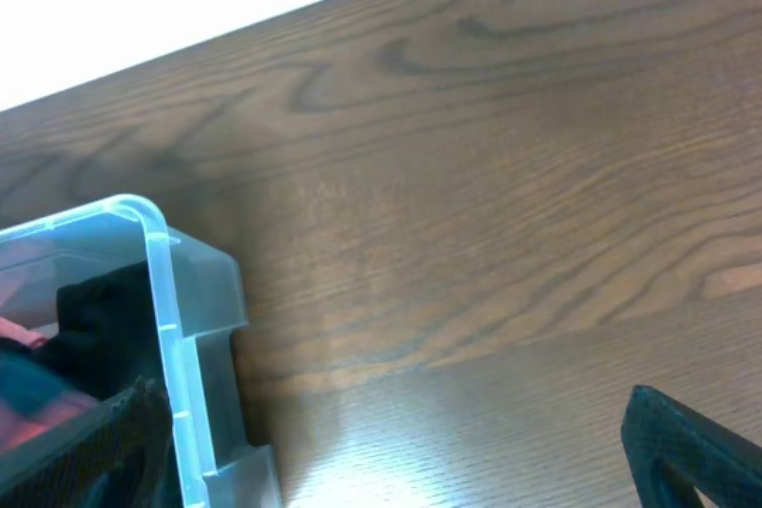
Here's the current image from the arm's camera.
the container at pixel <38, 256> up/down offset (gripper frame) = Down by 60 millimeters.
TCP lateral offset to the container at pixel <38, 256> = Left by 246 millimeters.
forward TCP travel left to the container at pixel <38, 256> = 207 millimeters.
